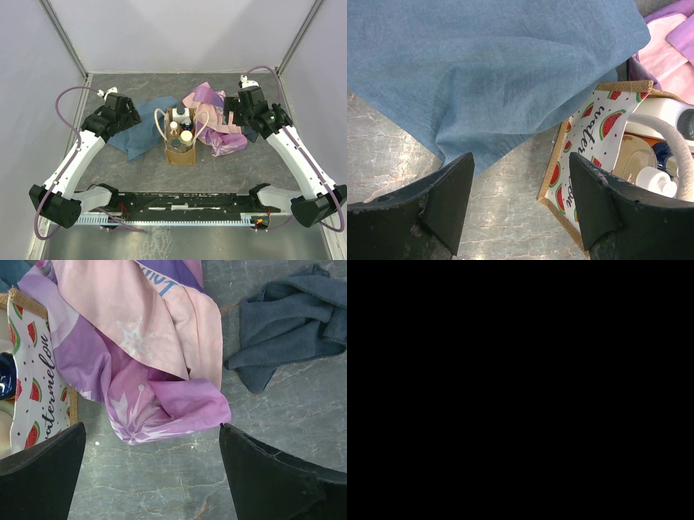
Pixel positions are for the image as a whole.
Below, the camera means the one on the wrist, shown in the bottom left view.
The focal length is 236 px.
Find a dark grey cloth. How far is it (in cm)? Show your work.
Pixel: (290, 320)
Edge pixels: (266, 284), (303, 361)
Size in the image = sqrt((303 - 266)**2 + (361 - 284)**2) = 85 px
True size ~ 12.2 cm
Depth = focal length * true size / size in the image = 236 * 12.2 / 85 = 33.9 cm
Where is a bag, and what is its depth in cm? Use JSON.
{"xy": [33, 380], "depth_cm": 26.2}
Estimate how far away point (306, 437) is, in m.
0.368
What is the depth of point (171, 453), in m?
0.388
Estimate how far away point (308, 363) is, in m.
0.354
